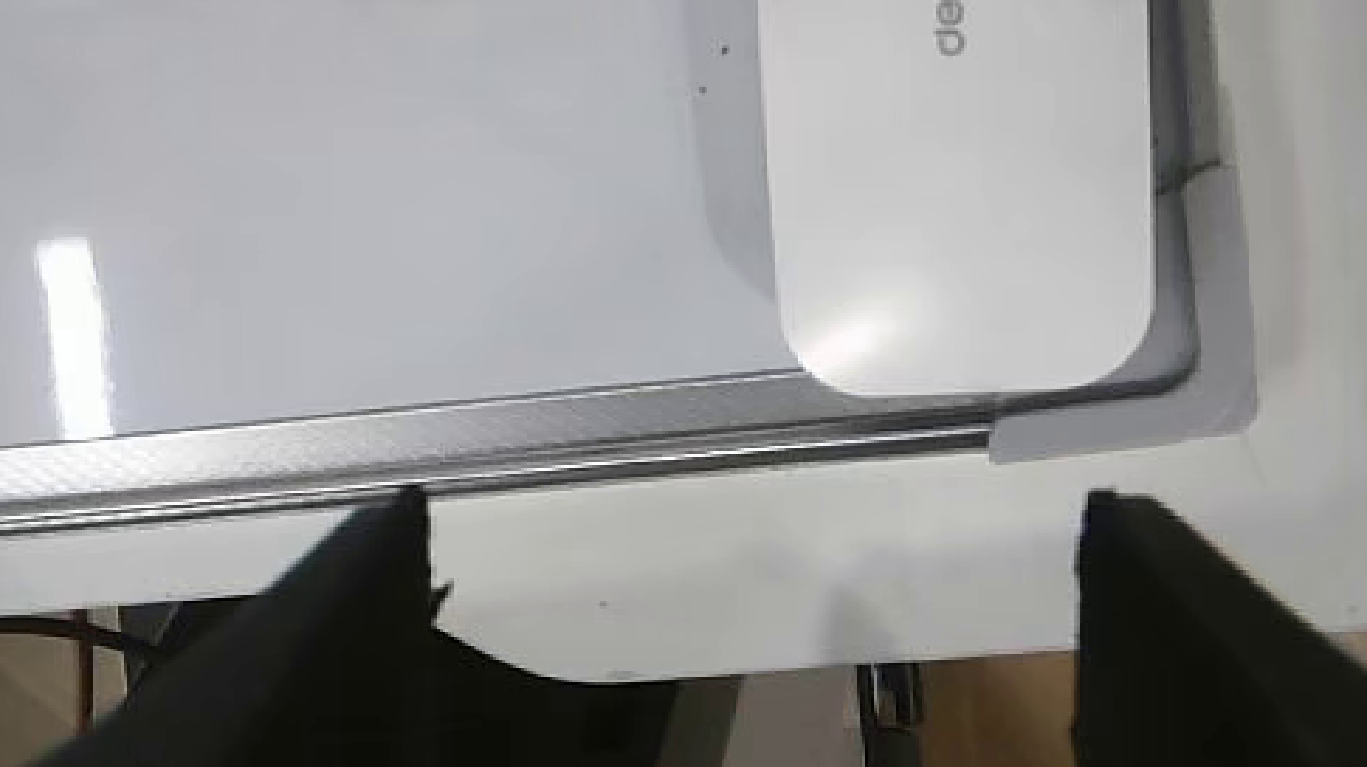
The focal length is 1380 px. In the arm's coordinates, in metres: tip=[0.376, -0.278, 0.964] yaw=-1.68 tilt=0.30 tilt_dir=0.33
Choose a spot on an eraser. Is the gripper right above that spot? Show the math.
Eraser: pixel (956, 26)
Where the gripper would land: (818, 350)
Gap right in the image ~ 0.021 m
Gap up in the image ~ 0.053 m
Image right, in the arm's axes = (cos(yaw), sin(yaw)) = (cos(-1.68), sin(-1.68)) = (-0.109, -0.994)
Image up, in the arm's axes = (-sin(yaw), cos(yaw)) = (0.994, -0.109)
Move = gap right * image right + gap up * image up = 0.021 * (-0.109, -0.994) + 0.053 * (0.994, -0.109) = (0.050, -0.027) m
Target = tip + move = (0.376, -0.278) + (0.050, -0.027) = (0.426, -0.305) m
Distance to move = sqrt(0.050**2 + (-0.027)**2) = 0.057 m
Lined up (within 0.02 m)? 0.057 >= 0.02, so no
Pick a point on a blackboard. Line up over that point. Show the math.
Blackboard: pixel (277, 15)
Where the gripper would land: (818, 350)
Gap right in the image ~ -0.104 m
Gap up in the image ~ 0.056 m
Image right, in the arm's axes = (cos(yaw), sin(yaw)) = (cos(-1.68), sin(-1.68)) = (-0.109, -0.994)
Image up, in the arm's axes = (-sin(yaw), cos(yaw)) = (0.994, -0.109)
Move = gap right * image right + gap up * image up = -0.104 * (-0.109, -0.994) + 0.056 * (0.994, -0.109) = (0.067, 0.097) m
Target = tip + move = (0.376, -0.278) + (0.067, 0.097) = (0.443, -0.181) m
Distance to move = sqrt(0.067**2 + 0.097**2) = 0.118 m
Lined up before moving (within 0.02 m)? 0.118 >= 0.02, so no
